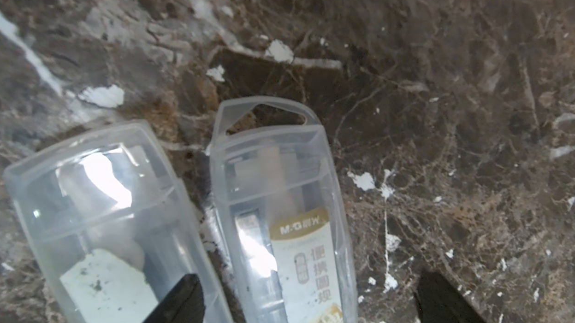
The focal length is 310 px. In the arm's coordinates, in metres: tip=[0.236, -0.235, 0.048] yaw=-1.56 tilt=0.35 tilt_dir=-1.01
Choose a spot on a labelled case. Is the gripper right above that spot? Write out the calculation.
Labelled case: pixel (287, 241)
Going straight down, the gripper lands at: (294, 250)
Gap right in the image: about -0.002 m
Gap up in the image: about 0.004 m
Image right, in the arm's axes = (cos(yaw), sin(yaw)) = (cos(-1.56), sin(-1.56)) = (0.011, -1.000)
Image up, in the arm's axes = (-sin(yaw), cos(yaw)) = (1.000, 0.011)
Move = gap right * image right + gap up * image up = -0.002 * (0.011, -1.000) + 0.004 * (1.000, 0.011) = (0.004, 0.002) m
Goal = tip + move = (0.236, -0.235) + (0.004, 0.002) = (0.240, -0.233) m
Length of the move = sqrt(0.004^2 + 0.002^2) = 0.004 m
Lined up (within 0.02 m)? 0.004 < 0.02, so yes
